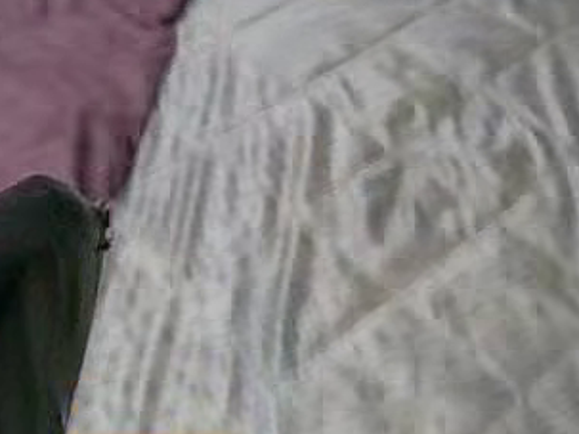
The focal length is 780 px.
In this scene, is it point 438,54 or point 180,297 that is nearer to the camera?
point 180,297

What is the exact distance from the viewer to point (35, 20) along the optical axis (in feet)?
2.121

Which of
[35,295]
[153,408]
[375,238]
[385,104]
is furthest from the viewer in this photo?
[385,104]

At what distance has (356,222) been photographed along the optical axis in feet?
1.707

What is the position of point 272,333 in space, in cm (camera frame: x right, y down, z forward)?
(-1.0, 6.9, 46.7)

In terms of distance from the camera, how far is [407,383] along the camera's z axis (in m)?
0.443

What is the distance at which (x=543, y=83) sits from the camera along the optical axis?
0.606 meters

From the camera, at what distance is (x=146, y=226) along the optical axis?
524 mm

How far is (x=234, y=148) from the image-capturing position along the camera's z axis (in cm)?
57.0

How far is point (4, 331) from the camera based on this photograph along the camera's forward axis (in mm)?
70

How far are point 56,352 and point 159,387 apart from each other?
37.4cm

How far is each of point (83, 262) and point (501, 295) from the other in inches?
16.41

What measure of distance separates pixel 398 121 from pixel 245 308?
0.196m

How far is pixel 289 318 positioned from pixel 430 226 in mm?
116

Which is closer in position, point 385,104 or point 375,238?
point 375,238

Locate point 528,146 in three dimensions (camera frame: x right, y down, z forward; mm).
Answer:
(172, -51, 562)

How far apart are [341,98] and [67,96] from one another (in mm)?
203

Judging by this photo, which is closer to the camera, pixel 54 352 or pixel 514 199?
pixel 54 352

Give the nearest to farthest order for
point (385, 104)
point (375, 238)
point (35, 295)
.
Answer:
point (35, 295)
point (375, 238)
point (385, 104)

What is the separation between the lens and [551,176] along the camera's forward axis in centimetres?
54.2

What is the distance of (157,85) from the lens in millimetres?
610

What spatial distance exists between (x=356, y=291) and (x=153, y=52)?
0.274 m

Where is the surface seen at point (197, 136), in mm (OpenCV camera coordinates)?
(-68, -59, 579)
